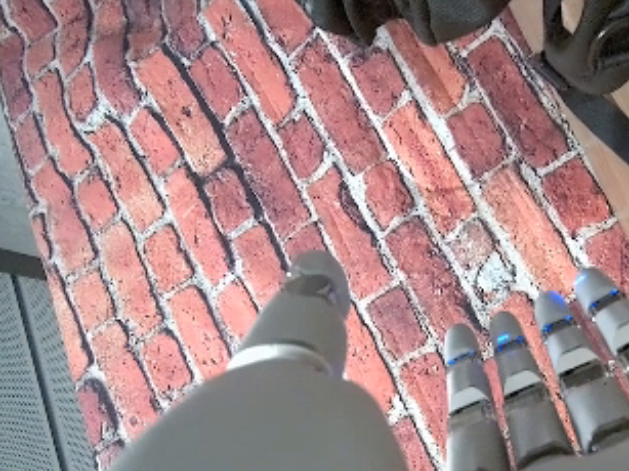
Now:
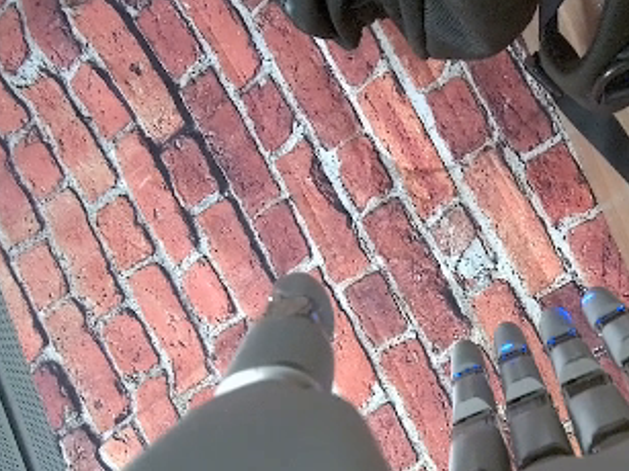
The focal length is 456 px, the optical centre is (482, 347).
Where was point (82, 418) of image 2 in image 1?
[118, 434]
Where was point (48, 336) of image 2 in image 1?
[93, 356]
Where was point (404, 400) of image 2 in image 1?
[424, 413]
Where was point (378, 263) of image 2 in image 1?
[399, 278]
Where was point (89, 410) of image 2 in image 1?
[125, 426]
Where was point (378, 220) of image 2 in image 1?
[400, 237]
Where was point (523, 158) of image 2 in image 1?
[539, 173]
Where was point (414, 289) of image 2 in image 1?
[435, 303]
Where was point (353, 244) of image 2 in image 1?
[376, 261]
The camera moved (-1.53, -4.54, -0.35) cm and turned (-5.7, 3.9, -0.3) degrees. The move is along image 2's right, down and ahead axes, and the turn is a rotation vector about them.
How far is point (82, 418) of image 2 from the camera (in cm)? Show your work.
Same point in image 1: (118, 434)
Lens distortion: small, but non-square pixels can throw off triangulation
Depth by eye ≈ 66.4 cm
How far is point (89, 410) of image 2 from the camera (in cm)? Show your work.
Same point in image 1: (125, 426)
Lens distortion: small, but non-square pixels can throw off triangulation
Depth by eye ≈ 66.4 cm
